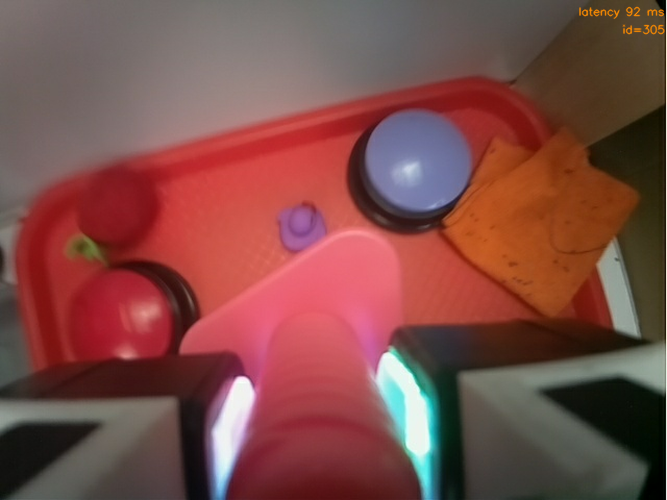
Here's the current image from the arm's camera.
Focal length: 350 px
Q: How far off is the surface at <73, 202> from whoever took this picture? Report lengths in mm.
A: 250 millimeters
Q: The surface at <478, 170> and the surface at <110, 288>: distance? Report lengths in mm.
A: 264 millimeters
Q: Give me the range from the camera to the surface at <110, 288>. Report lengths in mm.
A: 214 millimeters
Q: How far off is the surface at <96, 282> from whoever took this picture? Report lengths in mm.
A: 217 millimeters
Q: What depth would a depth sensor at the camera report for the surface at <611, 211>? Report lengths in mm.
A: 231 millimeters
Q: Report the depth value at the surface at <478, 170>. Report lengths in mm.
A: 245 millimeters
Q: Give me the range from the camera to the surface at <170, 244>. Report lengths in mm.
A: 246 millimeters
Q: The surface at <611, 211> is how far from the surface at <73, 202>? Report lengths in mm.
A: 397 millimeters
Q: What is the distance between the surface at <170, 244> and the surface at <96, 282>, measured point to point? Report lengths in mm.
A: 54 millimeters
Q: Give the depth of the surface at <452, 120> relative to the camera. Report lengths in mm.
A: 266 millimeters
